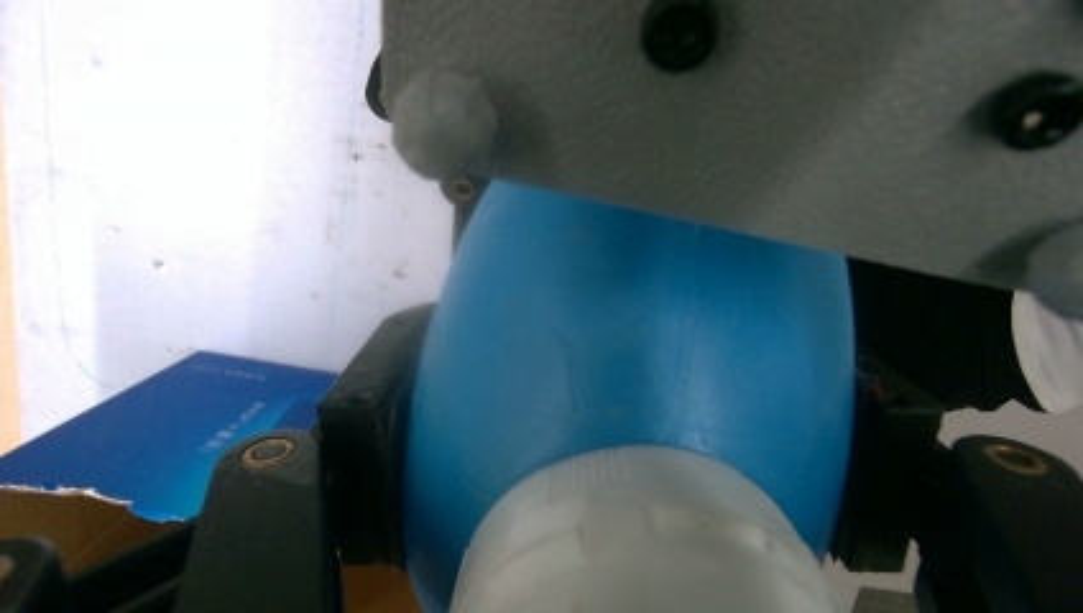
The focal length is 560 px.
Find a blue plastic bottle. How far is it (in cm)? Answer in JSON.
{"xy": [637, 328], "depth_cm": 6.7}
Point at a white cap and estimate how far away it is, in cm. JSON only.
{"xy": [637, 529], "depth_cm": 5.2}
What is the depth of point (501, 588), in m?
0.05
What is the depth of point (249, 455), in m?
0.07
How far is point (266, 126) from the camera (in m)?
0.33
